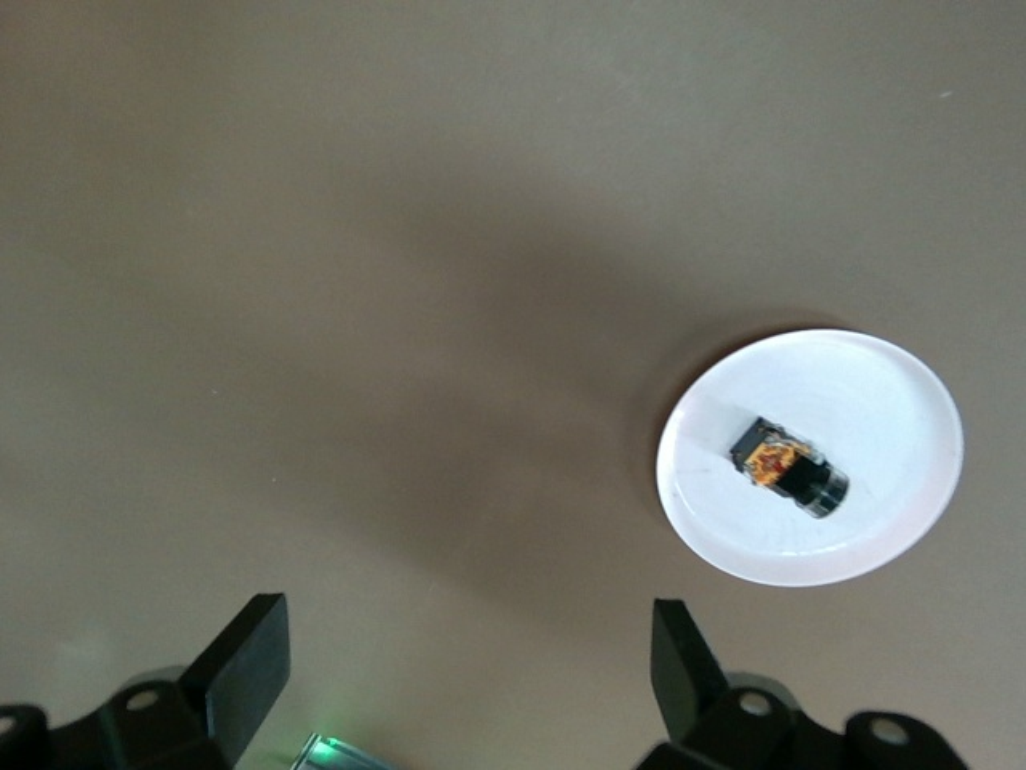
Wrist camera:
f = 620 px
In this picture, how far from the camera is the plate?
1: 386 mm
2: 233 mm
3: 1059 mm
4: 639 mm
1
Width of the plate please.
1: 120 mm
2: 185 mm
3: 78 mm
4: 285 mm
2
